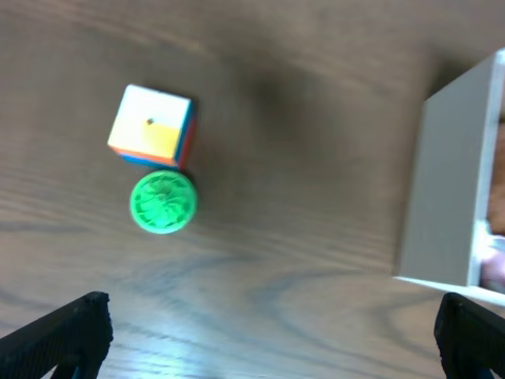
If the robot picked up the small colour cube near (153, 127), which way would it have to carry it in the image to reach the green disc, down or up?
down
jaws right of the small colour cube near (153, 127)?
yes
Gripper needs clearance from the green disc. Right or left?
right
